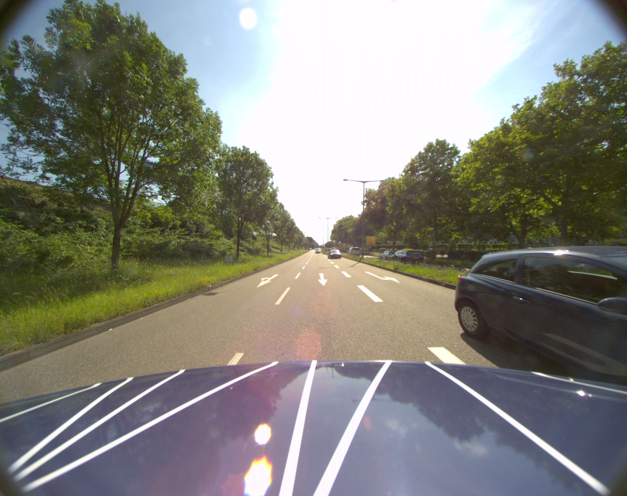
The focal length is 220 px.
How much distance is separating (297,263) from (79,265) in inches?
724

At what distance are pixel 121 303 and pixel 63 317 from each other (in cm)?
112

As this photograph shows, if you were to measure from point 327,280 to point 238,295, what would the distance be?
4.92 metres

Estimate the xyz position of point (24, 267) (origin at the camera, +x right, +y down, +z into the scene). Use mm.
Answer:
(-11013, 651, 8343)

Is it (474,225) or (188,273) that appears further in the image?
(474,225)

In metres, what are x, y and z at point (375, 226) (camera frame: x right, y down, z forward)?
(11.06, -4.39, 40.02)

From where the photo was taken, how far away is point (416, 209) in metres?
25.1

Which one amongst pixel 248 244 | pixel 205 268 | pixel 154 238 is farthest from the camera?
pixel 248 244

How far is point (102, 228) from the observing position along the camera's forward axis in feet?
49.8

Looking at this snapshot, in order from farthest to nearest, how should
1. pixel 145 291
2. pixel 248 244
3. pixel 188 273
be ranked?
pixel 248 244 → pixel 188 273 → pixel 145 291

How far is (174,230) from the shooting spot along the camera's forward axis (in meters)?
22.6

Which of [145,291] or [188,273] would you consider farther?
[188,273]

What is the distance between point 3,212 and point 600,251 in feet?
216

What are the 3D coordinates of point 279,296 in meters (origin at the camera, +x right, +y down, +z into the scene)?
(-1.28, 1.69, 8.03)

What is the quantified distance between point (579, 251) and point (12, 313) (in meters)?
72.9

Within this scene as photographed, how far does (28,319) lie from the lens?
13.7ft

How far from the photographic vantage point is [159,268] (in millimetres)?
12945

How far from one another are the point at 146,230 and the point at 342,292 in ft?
62.8

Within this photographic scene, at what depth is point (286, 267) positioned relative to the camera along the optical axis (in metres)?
20.5

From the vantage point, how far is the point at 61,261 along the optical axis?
9834 millimetres

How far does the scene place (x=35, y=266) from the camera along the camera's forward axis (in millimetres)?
8672

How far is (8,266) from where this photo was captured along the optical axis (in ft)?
26.1

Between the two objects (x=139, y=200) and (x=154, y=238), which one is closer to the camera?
(x=139, y=200)
